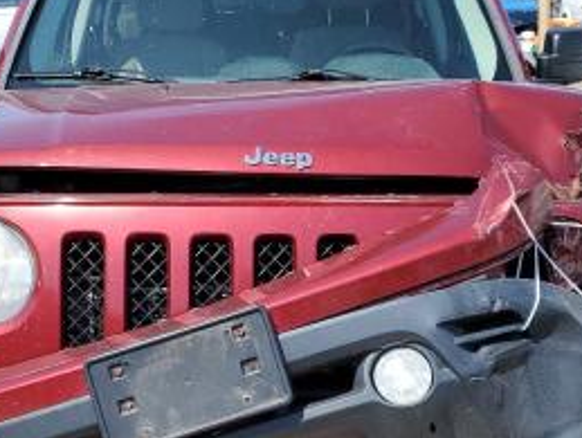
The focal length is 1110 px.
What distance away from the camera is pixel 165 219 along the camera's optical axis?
7.67 feet

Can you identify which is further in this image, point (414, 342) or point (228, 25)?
point (228, 25)

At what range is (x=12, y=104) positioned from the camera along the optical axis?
9.66 ft

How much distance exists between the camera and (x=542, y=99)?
2794 millimetres

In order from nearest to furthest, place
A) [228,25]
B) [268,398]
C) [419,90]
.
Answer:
[268,398]
[419,90]
[228,25]

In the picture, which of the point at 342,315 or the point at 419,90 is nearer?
the point at 342,315

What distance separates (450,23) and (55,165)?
176cm

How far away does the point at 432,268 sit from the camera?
213 cm

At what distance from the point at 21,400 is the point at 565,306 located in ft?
3.55

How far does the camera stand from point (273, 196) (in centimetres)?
238

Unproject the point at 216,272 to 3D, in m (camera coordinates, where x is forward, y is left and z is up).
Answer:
(2.38, 0.16, -0.12)

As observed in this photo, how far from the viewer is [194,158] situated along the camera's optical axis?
7.82ft

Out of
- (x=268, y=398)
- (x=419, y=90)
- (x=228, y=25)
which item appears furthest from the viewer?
(x=228, y=25)

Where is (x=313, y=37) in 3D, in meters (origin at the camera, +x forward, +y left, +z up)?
(3.57, -0.07, 0.58)

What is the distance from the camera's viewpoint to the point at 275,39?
3.55 m

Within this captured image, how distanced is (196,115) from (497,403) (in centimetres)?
97

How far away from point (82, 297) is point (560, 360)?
1.01m

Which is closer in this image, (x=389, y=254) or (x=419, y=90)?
(x=389, y=254)

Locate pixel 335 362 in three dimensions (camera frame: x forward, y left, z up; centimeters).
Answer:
(209, -9, -27)

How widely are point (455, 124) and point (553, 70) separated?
159 cm

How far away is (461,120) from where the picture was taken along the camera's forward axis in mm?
2563

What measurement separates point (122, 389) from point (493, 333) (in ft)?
2.35

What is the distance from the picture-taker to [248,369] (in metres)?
2.06
